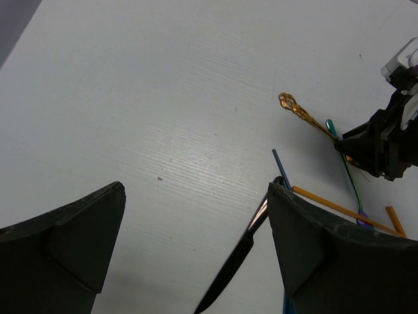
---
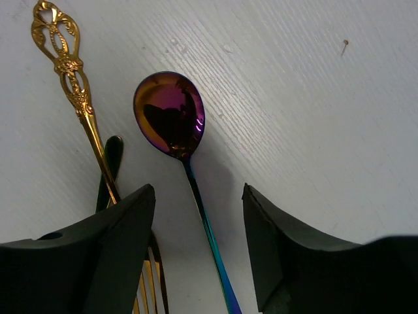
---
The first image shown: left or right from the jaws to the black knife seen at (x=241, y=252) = right
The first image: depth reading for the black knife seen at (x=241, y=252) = 34.7 centimeters
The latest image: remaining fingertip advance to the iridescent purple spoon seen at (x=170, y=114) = 2.6 centimeters
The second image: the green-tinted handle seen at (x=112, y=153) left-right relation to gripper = left
